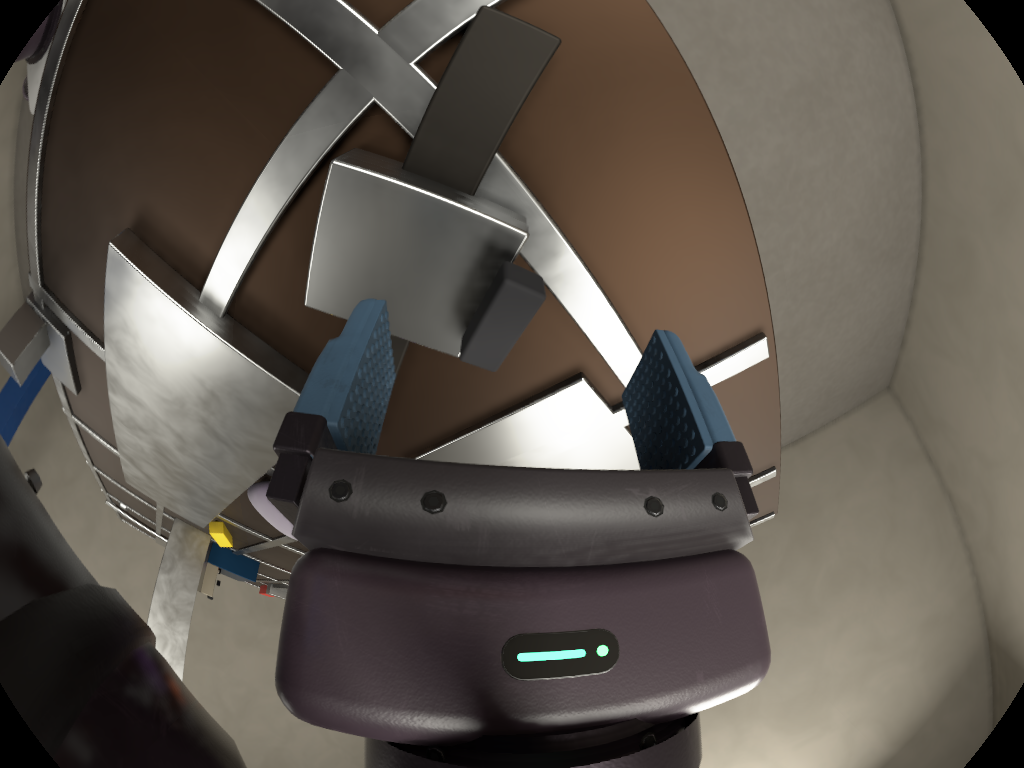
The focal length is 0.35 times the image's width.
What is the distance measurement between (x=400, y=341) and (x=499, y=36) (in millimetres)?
166

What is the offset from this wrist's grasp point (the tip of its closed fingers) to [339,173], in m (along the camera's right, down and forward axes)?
(-0.072, -0.072, -0.017)

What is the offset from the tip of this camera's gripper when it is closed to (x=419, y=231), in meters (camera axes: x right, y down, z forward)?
(-0.041, -0.052, 0.006)

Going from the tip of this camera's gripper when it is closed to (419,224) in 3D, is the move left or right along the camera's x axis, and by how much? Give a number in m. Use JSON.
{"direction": "left", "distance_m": 0.041}

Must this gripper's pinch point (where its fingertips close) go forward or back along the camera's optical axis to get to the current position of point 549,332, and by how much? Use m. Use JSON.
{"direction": "forward", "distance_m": 0.084}

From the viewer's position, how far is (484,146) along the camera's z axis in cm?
12.4

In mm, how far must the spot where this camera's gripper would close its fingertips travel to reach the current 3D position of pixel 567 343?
97

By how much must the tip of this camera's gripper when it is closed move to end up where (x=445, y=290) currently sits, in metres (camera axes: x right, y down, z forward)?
(-0.033, -0.031, 0.028)

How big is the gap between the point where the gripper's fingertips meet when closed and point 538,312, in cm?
8.0

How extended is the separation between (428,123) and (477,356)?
0.11 metres

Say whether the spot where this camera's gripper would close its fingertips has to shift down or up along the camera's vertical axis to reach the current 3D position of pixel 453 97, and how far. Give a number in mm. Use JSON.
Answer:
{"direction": "up", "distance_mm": 101}

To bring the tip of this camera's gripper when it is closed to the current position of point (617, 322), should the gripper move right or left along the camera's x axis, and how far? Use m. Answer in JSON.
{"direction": "right", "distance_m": 0.059}

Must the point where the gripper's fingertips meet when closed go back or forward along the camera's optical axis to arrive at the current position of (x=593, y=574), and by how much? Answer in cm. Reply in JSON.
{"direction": "back", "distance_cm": 7.5}

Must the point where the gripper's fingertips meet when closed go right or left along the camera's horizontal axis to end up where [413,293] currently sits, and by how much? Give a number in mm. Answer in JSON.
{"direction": "left", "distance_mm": 49}

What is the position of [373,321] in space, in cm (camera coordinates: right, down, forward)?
(-4.2, -1.9, 10.3)

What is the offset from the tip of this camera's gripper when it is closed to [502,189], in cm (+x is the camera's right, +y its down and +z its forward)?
(-0.7, -7.5, 1.2)

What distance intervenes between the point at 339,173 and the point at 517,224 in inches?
3.07

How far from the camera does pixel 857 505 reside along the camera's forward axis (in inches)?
56.78

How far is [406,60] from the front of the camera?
96 mm

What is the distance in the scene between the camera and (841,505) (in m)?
1.53
